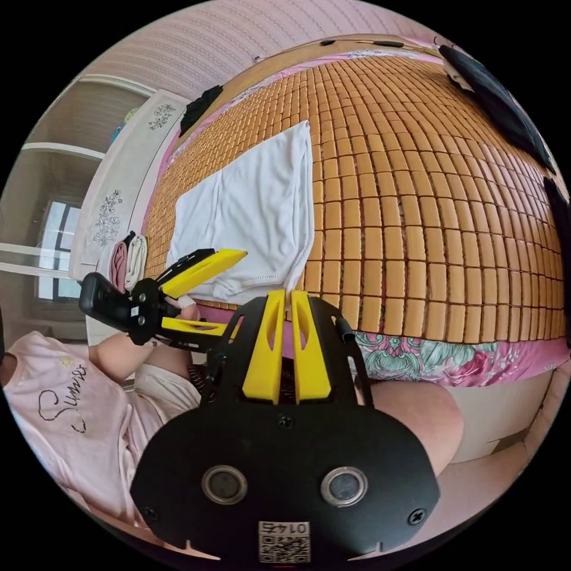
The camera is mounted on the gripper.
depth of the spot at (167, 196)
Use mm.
Approximately 617mm.
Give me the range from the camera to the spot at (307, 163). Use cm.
The camera is 21.1cm from the spot at (307, 163).
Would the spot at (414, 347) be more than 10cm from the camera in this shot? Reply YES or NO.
YES
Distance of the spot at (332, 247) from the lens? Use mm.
Its depth is about 201mm.
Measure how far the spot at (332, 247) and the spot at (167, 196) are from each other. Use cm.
Straight line: 87.0cm.
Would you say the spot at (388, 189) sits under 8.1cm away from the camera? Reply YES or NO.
NO
